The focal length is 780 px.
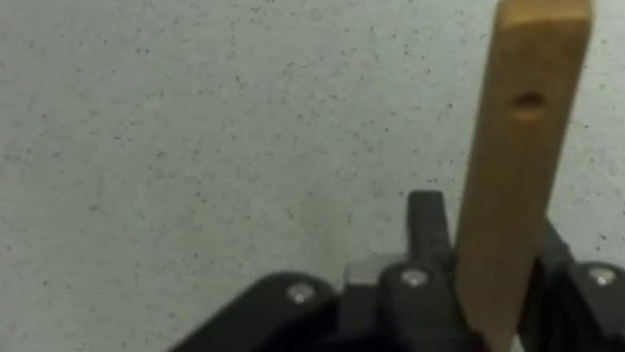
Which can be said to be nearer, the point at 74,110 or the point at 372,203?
the point at 372,203

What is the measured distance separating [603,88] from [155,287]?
227mm

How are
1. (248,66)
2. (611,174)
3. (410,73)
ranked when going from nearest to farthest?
(611,174) < (410,73) < (248,66)

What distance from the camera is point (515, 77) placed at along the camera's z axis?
0.107m

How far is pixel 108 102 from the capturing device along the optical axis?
38.3cm

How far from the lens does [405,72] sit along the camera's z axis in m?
0.329

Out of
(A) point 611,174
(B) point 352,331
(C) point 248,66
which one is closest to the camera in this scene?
(B) point 352,331

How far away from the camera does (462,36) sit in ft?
1.042

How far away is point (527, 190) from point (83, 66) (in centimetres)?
30.6

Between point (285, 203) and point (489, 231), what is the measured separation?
232 mm

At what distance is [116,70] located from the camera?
14.91 inches

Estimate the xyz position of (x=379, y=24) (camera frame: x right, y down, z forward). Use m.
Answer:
(0.029, -0.064, 0.329)

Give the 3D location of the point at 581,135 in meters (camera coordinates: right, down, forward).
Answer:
(0.106, -0.016, 0.307)

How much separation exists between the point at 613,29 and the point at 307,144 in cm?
13.6

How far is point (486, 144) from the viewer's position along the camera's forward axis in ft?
0.380

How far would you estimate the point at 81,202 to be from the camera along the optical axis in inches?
15.64

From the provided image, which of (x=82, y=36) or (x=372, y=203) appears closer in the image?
(x=372, y=203)

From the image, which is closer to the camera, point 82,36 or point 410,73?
point 410,73

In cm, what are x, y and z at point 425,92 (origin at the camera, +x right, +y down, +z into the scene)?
(4.7, -3.5, 32.7)

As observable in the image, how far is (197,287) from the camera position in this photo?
1.248 feet

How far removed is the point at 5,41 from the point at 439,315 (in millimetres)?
345

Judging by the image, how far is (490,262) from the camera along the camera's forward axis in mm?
134

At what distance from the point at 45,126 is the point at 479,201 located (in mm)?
320
